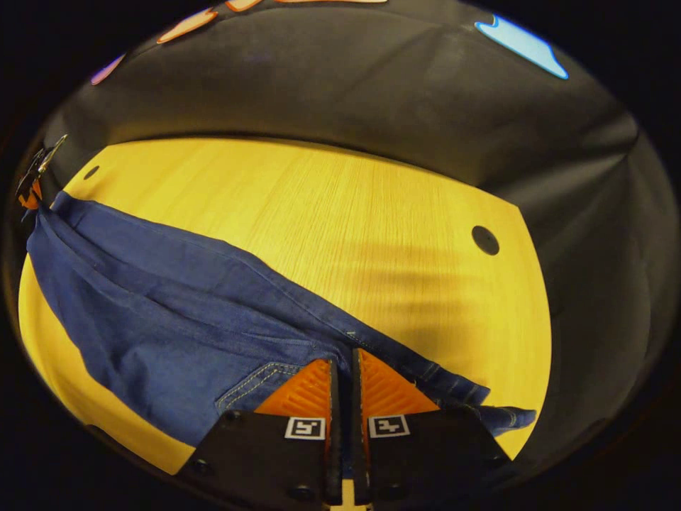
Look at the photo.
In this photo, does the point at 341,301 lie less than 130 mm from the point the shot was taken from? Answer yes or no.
no
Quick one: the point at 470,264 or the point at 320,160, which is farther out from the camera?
The point at 320,160, I'd say.
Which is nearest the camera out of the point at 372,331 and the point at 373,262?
The point at 372,331 sits closer.
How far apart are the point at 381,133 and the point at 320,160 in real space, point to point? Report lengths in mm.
Straight line: 105 mm.
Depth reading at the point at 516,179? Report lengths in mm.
Close to 320 mm.
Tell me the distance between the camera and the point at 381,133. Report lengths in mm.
It's 291 mm away.
